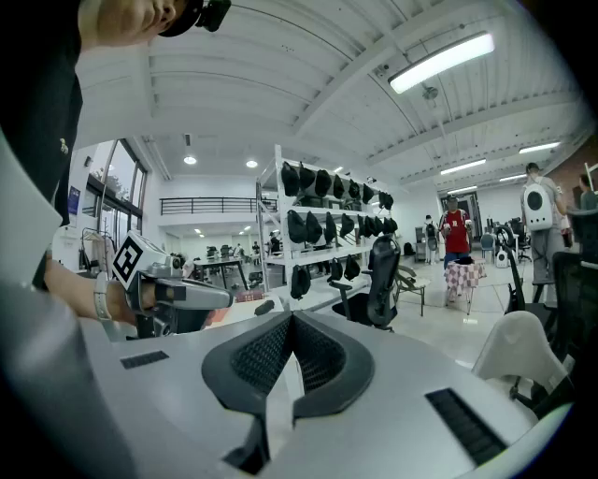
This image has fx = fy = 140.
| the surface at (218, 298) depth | 16 cm |
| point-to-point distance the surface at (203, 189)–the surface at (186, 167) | 111 cm |
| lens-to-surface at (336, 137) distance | 218 cm |
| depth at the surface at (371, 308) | 103 cm |
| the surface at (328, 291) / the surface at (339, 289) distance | 12 cm |
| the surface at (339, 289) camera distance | 124 cm |
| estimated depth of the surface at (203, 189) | 501 cm |
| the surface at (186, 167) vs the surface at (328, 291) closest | the surface at (328, 291) |
